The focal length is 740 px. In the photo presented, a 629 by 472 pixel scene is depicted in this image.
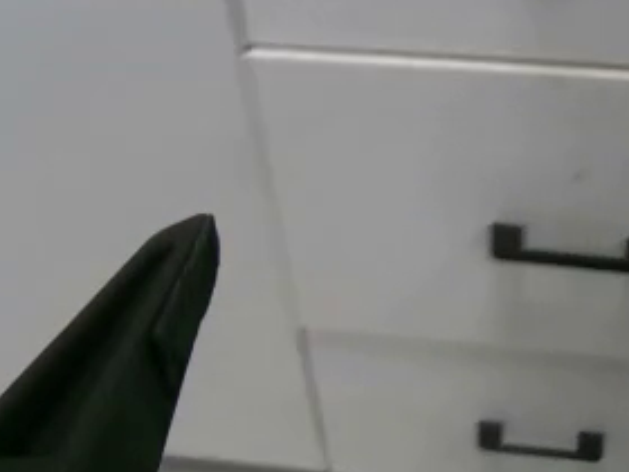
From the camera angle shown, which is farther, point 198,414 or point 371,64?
point 198,414

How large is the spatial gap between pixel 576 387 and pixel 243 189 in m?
0.277

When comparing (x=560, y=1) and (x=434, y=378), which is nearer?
(x=560, y=1)

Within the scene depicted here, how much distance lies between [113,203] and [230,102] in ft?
0.394

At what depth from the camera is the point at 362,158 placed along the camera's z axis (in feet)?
1.401

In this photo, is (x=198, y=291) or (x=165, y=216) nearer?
(x=198, y=291)

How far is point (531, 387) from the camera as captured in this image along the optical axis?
52.8 centimetres

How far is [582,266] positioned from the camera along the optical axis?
0.420m

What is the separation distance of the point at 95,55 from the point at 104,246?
0.476 ft

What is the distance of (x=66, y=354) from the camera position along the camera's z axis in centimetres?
9.7

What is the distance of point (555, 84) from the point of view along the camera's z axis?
14.49 inches

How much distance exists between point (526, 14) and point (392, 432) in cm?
37.0

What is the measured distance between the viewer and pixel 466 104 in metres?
0.389

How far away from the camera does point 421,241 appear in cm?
45.7

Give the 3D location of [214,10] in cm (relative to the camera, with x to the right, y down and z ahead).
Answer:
(-4.8, -11.4, 39.6)

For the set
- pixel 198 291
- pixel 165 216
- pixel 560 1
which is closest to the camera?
pixel 198 291

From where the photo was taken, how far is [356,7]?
376mm

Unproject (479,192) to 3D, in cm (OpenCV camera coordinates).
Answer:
(9.6, -2.6, 42.2)

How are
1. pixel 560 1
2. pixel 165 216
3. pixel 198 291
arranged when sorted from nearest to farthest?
1. pixel 198 291
2. pixel 560 1
3. pixel 165 216

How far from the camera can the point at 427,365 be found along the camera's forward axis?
53.6cm

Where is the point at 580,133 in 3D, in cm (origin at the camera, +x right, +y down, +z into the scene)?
(14.3, -5.6, 38.2)

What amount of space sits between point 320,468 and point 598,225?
36.2 centimetres

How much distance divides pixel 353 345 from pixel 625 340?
0.193m
